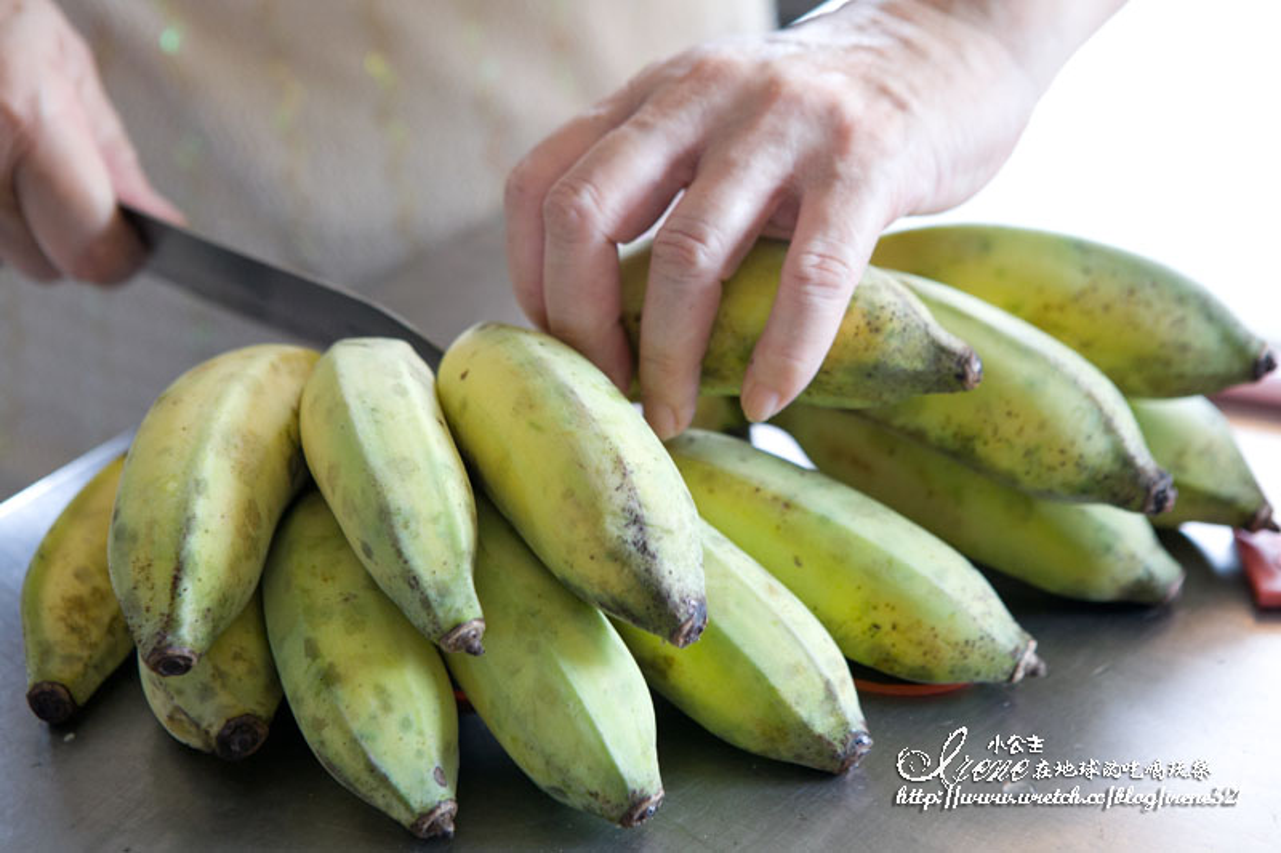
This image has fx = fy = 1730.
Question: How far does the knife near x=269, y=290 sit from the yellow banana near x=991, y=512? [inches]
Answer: ~9.5 in

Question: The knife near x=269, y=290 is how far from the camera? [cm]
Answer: ~55.9 cm

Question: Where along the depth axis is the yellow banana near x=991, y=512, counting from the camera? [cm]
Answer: ~48.3 cm

